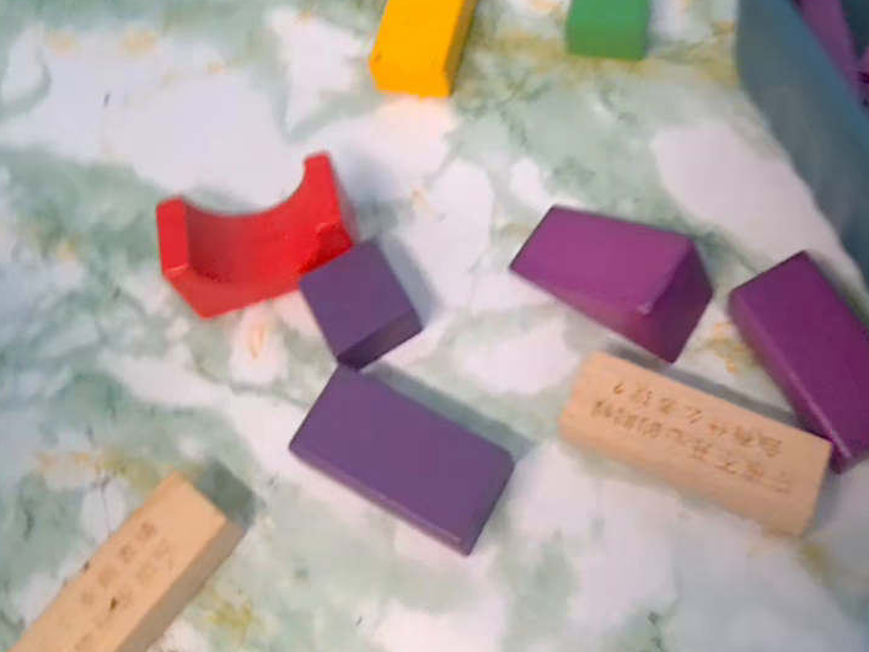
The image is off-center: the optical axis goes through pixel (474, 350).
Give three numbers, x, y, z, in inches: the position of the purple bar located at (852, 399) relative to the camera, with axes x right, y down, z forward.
(3.6, 0.7, 9.4)

